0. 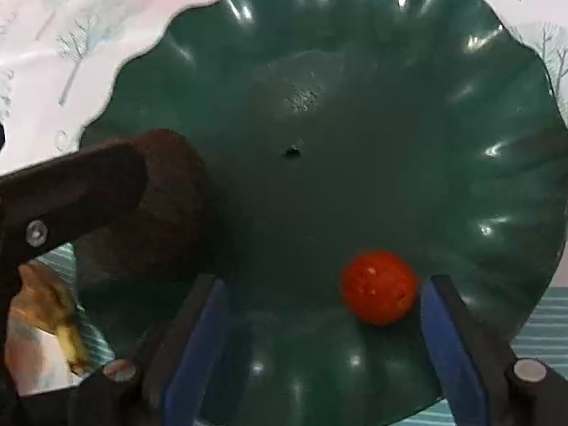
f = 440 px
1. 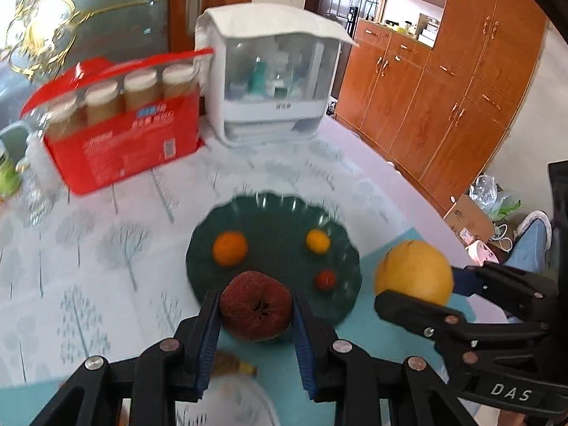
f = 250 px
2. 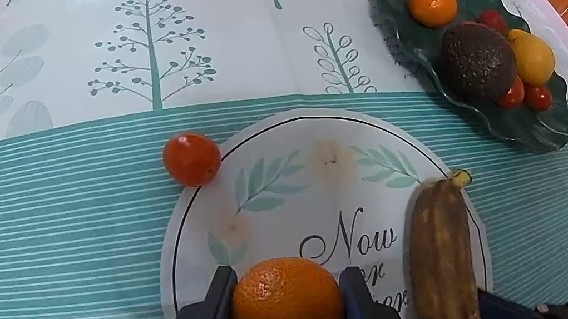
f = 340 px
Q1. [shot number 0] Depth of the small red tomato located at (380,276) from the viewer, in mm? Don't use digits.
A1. One hundred fifty-five millimetres

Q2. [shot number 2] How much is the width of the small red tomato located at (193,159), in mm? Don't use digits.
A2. Twenty-nine millimetres

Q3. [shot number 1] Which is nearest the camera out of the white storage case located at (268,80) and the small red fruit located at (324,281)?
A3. The small red fruit

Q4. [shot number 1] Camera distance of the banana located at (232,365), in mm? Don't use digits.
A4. Two hundred fifty-five millimetres

